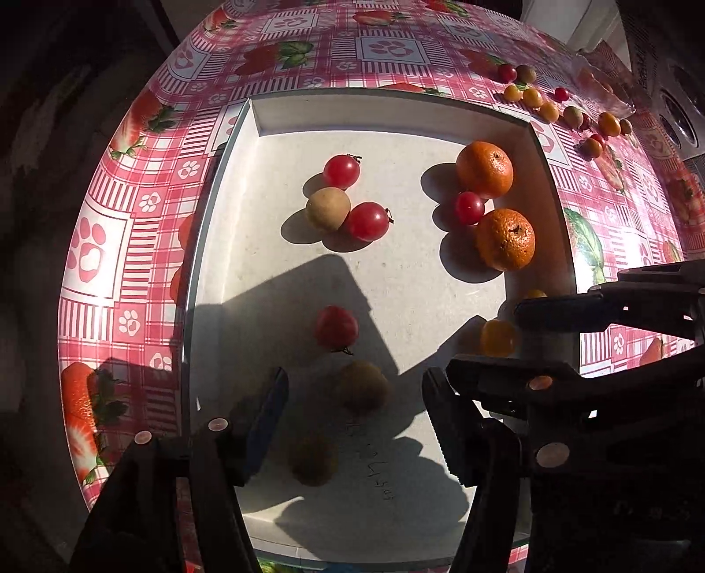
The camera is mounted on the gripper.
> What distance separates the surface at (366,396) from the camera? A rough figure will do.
about 0.12m
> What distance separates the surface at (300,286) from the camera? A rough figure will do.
about 0.15m
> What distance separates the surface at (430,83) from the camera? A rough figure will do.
about 0.19m
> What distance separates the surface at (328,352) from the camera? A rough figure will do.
about 0.15m
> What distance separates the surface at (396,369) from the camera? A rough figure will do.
about 0.14m
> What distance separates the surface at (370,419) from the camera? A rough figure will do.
about 0.14m
